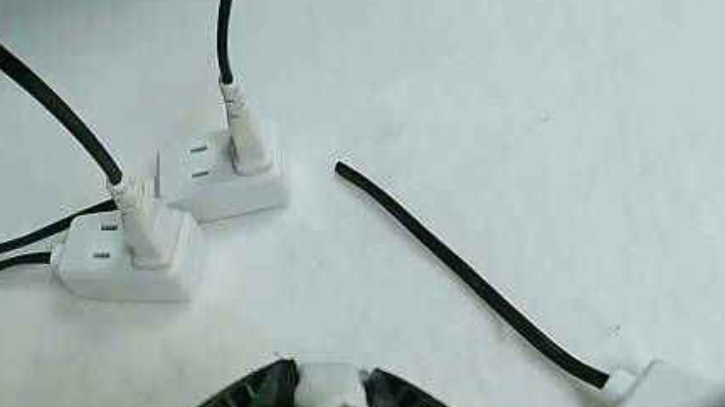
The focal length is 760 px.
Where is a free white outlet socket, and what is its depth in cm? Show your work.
Pixel: (197, 179)
Edge pixels: (209, 132), (227, 215)
Size in the image = √((227 − 209)² + (215 − 132)²) = 85 px
Real size ≈ 3.3 cm
Distance = focal length × real size ÷ size in the image = 760 × 3.3 ÷ 85 = 29.5 cm
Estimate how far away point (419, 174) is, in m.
0.289
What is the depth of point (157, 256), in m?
0.259
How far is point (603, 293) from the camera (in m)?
0.255
